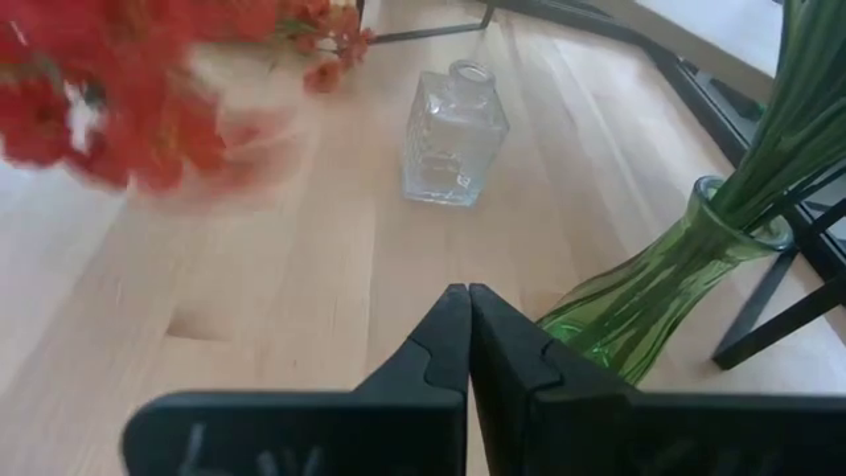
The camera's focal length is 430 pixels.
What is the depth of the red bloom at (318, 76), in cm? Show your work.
Actual size ≈ 3.0 cm
Opposite edges: (304, 76), (340, 76)
Size in pixels = 340 − 304 = 36 px
Depth = focal length × actual size / size in pixels = 430 × 3.0 / 36 = 35.8 cm
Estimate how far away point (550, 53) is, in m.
0.526
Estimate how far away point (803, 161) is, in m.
0.128
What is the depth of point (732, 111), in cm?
49.6
